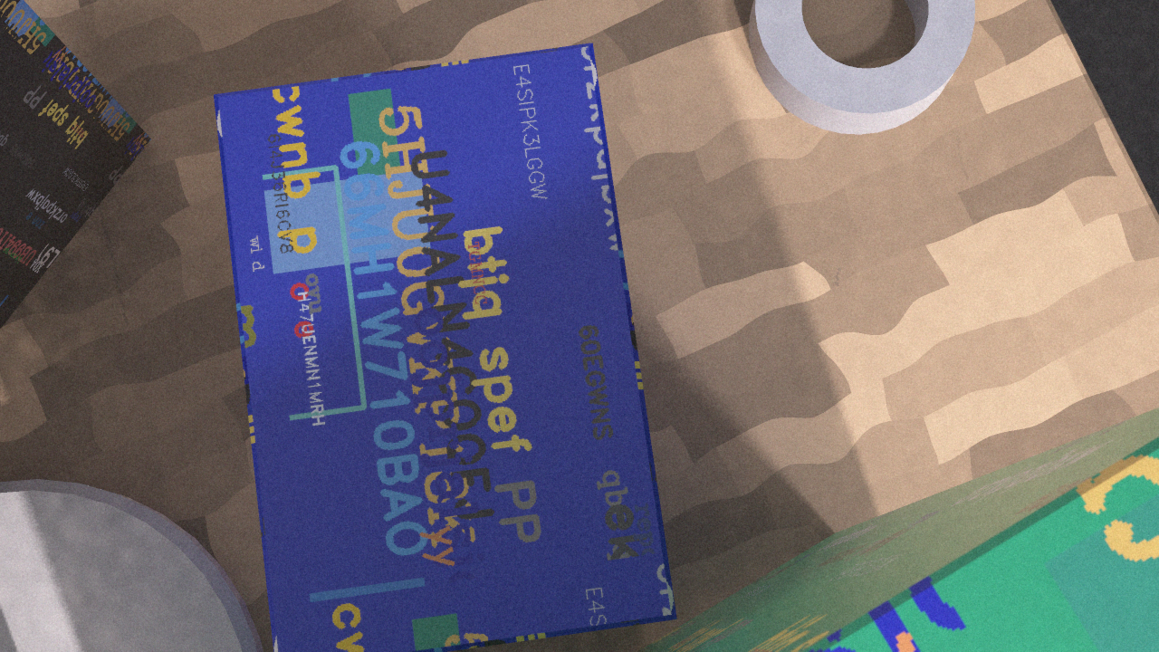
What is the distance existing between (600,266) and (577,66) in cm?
3.2

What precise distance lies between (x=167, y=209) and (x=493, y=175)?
0.205 meters

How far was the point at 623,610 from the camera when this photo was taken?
0.265 m

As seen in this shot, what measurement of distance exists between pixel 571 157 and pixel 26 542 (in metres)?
0.219

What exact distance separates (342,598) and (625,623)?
43 mm

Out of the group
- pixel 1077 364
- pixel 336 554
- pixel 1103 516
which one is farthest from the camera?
pixel 1077 364

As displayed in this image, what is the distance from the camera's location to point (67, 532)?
1.413ft

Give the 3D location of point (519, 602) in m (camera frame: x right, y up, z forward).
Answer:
(-0.009, -0.041, 0.265)

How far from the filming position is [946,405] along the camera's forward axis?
0.448 metres

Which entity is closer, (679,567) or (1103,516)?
(1103,516)

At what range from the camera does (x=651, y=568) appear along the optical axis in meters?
0.266

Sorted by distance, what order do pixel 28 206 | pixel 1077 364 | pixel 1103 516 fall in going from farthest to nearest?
pixel 1077 364
pixel 28 206
pixel 1103 516

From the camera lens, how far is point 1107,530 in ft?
0.484

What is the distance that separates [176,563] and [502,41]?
6.22 inches

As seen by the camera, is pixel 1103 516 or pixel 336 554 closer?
pixel 1103 516

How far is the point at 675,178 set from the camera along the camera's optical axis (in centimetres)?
45.8

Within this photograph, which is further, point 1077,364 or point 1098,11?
point 1098,11

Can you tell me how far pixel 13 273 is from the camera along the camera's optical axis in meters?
0.438

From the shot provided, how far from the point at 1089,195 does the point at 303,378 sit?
0.258 meters

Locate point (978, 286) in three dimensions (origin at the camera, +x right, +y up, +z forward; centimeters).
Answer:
(10.2, 1.0, 45.3)

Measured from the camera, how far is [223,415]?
0.449m

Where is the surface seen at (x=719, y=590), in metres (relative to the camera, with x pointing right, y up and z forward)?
(0.035, -0.066, 0.441)

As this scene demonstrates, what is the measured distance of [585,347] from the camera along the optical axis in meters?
0.271
